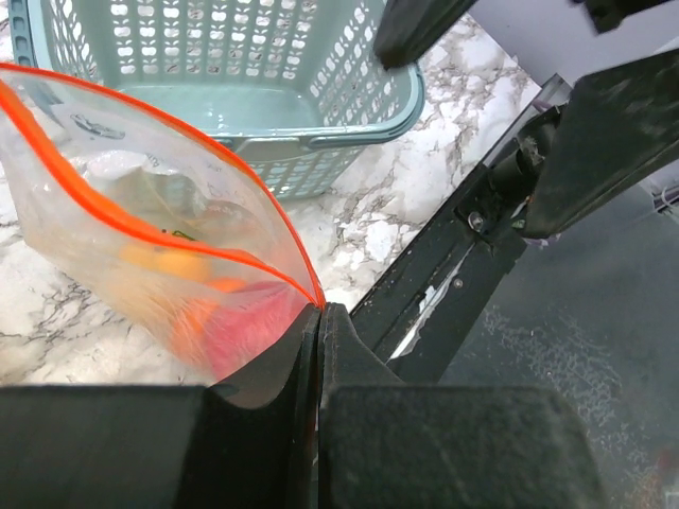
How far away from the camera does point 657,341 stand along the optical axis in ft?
2.049

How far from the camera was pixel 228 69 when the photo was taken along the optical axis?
0.473 m

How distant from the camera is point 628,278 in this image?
0.647 metres

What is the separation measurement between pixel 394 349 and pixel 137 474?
45.2cm

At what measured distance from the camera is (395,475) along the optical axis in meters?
0.029

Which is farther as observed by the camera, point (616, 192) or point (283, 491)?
point (616, 192)

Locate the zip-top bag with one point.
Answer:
[160, 256]

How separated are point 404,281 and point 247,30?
0.325m

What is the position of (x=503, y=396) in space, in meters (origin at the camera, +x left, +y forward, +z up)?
(-0.013, 0.033, -0.011)

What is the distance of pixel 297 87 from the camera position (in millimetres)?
517

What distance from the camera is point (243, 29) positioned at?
1.404ft

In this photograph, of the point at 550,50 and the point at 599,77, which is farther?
the point at 550,50

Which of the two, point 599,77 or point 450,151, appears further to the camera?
point 450,151

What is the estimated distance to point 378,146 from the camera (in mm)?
552

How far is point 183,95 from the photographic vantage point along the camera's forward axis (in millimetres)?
468

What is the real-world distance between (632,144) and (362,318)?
353 millimetres

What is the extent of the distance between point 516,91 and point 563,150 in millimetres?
631

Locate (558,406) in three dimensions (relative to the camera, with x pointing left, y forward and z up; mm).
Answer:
(-17, 33, -12)
